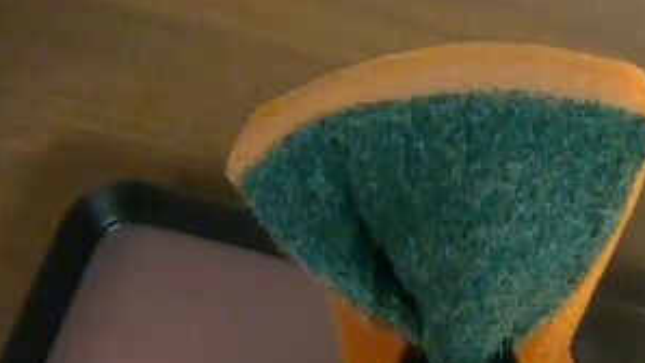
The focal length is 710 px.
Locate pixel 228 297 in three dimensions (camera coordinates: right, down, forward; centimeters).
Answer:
(-4.3, 5.5, 35.9)

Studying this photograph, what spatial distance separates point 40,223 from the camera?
366mm

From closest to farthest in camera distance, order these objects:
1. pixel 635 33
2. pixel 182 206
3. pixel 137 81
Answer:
pixel 182 206 < pixel 137 81 < pixel 635 33

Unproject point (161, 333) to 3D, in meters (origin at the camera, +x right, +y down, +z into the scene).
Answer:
(-0.071, 0.069, 0.349)

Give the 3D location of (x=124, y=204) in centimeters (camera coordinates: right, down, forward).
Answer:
(-8.9, 1.0, 35.3)

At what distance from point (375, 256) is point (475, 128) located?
20 millimetres

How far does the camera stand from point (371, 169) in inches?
3.21

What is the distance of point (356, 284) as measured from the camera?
8.7 centimetres

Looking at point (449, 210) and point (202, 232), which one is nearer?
point (449, 210)

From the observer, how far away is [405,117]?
79mm

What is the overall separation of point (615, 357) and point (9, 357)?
289 mm

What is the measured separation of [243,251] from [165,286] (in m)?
0.039

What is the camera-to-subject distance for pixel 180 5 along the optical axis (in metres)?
0.425

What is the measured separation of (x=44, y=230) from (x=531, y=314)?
31.9cm

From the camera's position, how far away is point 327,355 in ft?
1.159

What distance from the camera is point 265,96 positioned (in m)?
0.410

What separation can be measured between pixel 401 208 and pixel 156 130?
1.068ft

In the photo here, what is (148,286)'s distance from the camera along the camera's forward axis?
356 millimetres

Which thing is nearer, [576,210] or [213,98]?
[576,210]

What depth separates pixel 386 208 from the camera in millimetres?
82

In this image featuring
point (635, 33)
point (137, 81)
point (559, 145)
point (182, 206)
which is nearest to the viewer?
point (559, 145)

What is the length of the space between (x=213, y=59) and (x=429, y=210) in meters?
0.349
